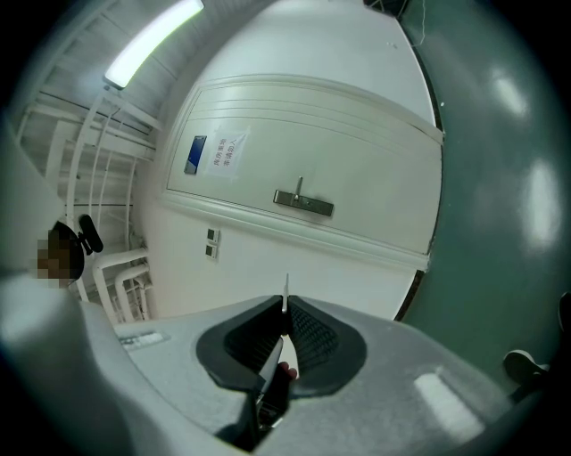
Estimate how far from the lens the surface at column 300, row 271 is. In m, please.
0.737 m
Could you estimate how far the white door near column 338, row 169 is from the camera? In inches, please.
26.5 in
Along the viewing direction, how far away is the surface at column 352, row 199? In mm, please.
683 mm
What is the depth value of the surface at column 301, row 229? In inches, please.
27.9 in
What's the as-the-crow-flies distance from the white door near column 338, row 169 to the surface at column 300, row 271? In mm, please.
603 mm
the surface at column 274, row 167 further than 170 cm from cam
no
